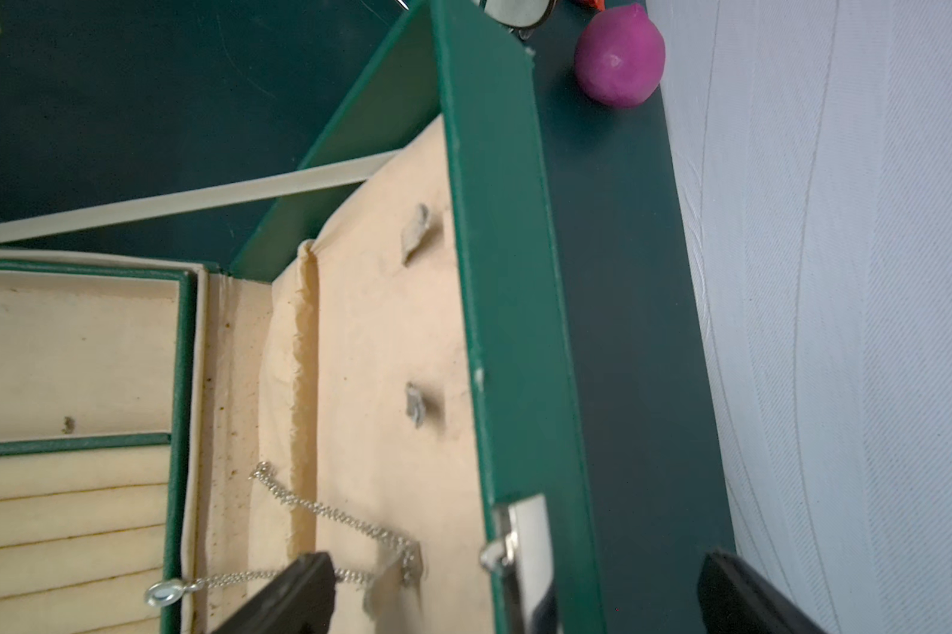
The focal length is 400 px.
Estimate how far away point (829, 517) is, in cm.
33.0
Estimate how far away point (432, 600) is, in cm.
10.2
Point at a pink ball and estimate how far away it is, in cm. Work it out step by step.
Pixel: (619, 55)
Opposite edges: (574, 55), (664, 55)
Span in the image = 664 - 574 = 90 px
True span: about 8.0 cm
Distance from the camera = focal length * true span / span in the image = 400 * 8.0 / 90 = 35.6 cm
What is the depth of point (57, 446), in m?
0.155
